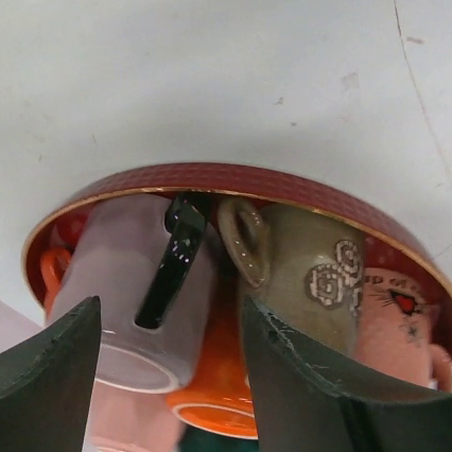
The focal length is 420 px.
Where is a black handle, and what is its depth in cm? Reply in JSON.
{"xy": [188, 214], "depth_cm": 19.1}
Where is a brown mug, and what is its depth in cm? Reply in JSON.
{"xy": [296, 257], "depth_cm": 19.0}
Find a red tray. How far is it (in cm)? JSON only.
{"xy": [261, 185], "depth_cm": 18.7}
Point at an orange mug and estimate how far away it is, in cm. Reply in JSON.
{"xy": [216, 403], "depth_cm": 23.5}
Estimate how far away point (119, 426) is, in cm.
28.4
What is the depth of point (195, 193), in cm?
19.4
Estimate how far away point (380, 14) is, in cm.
13.4
